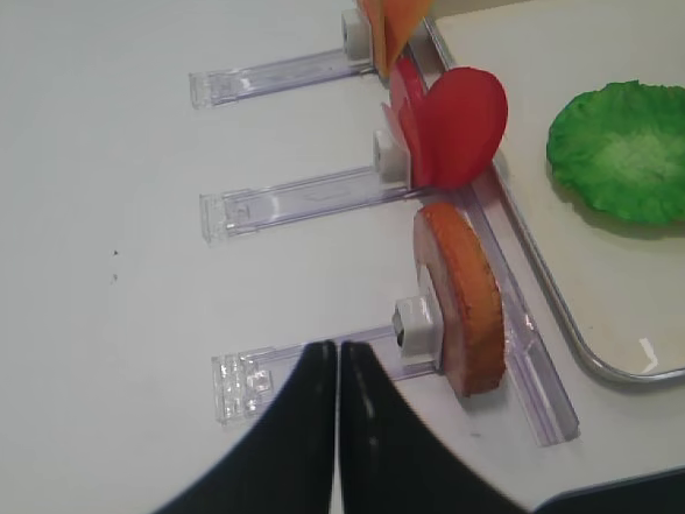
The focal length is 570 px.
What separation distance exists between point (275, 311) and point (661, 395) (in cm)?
22.5

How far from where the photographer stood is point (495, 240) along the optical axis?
369 mm

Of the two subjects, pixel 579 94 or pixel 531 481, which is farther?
pixel 579 94

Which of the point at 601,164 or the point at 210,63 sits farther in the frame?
the point at 210,63

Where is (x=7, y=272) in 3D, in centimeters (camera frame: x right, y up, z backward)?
(-24.0, -1.1, -41.0)

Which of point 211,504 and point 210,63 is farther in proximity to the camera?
point 210,63

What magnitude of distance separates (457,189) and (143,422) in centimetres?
25.0

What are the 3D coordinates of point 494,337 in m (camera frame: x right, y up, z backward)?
(0.070, -0.037, -0.267)

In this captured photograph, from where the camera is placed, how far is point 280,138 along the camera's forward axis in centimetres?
44.2

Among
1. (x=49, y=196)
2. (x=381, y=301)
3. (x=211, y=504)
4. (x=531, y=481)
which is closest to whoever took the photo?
(x=211, y=504)

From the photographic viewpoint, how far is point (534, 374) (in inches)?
12.84

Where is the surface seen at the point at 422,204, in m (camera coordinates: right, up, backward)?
(0.055, 0.036, -0.394)

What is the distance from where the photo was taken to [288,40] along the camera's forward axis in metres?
0.500

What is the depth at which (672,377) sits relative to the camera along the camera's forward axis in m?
0.310

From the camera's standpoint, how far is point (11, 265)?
41.3 centimetres

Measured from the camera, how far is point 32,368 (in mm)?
372

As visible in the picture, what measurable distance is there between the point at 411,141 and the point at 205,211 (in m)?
0.159

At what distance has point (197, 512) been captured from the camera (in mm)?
62

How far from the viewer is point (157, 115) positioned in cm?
46.8

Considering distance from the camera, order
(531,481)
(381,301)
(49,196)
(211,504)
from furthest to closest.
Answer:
1. (49,196)
2. (381,301)
3. (531,481)
4. (211,504)

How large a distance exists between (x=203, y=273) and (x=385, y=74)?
0.210 m

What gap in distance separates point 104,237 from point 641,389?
359 mm

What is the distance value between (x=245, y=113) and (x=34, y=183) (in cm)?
17.4
